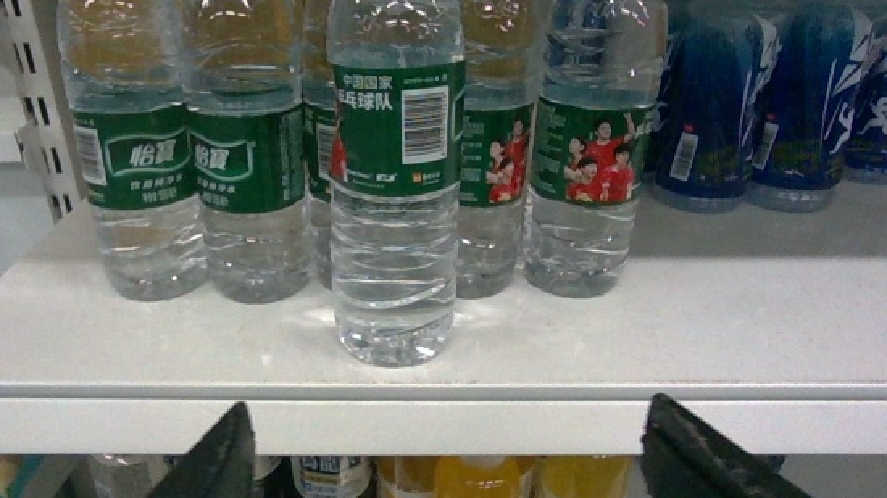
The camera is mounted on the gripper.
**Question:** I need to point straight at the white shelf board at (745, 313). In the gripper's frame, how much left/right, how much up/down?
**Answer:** right 7.9 inches / down 5.5 inches

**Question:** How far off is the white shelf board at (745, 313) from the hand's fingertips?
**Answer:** 13.6 inches

